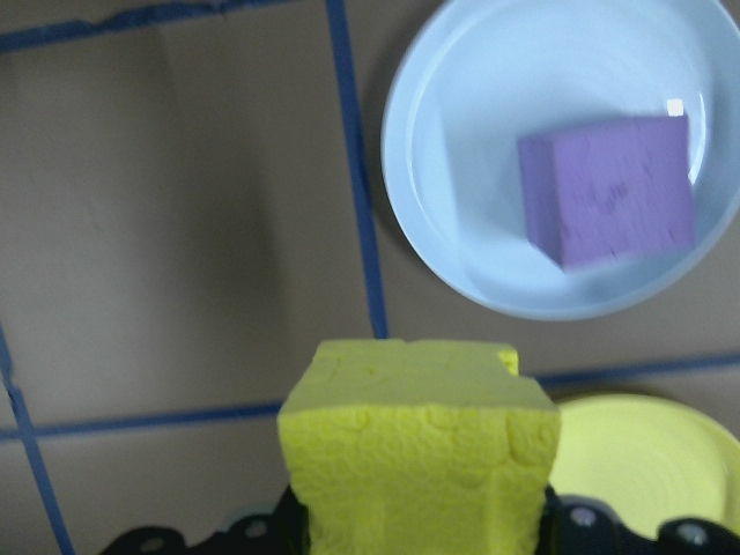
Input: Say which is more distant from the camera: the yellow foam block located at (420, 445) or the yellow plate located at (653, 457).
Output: The yellow plate, it's more distant.
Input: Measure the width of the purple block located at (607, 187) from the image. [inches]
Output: 3.1 inches wide.
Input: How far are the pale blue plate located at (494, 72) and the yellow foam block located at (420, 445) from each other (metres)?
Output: Best guess: 0.229 metres.
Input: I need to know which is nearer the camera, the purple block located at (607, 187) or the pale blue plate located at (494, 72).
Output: It's the purple block.
